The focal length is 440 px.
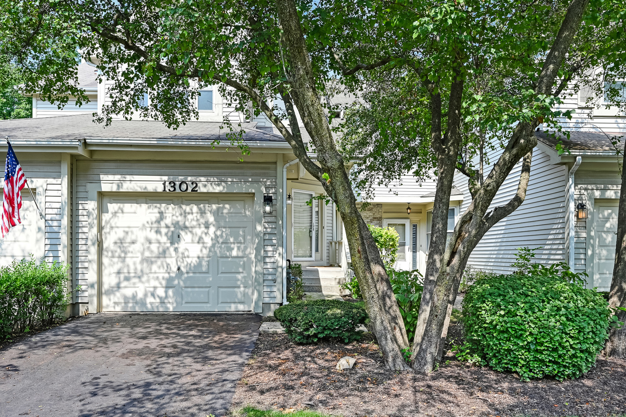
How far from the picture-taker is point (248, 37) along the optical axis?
325 inches

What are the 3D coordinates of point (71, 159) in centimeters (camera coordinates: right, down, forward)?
(-439, -90, 798)

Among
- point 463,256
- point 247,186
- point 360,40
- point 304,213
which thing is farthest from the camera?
point 304,213

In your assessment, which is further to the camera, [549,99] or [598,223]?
[598,223]

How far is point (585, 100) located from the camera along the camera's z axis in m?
10.4

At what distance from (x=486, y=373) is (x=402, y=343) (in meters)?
0.96

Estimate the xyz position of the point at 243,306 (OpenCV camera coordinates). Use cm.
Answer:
(-132, 187, 834)

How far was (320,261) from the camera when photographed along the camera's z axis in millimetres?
12922

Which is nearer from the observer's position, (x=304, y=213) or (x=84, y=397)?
(x=84, y=397)

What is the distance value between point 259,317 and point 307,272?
3380 mm

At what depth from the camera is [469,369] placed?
16.3ft

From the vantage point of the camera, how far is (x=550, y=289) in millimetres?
4809

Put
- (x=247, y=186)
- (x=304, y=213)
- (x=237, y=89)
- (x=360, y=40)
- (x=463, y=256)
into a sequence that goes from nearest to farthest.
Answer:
(x=463, y=256) → (x=237, y=89) → (x=360, y=40) → (x=247, y=186) → (x=304, y=213)

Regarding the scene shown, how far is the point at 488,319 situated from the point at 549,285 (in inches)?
32.3

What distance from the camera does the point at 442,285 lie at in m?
4.73

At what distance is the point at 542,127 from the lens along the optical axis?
1007 centimetres

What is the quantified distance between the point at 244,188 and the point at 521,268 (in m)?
6.18

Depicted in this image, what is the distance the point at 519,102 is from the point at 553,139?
605cm

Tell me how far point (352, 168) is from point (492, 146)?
5.07 meters

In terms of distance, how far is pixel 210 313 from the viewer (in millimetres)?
8195

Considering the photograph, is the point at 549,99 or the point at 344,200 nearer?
the point at 549,99

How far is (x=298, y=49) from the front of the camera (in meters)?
4.66

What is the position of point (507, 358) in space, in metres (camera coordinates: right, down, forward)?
(2.09, 1.62, 4.73)
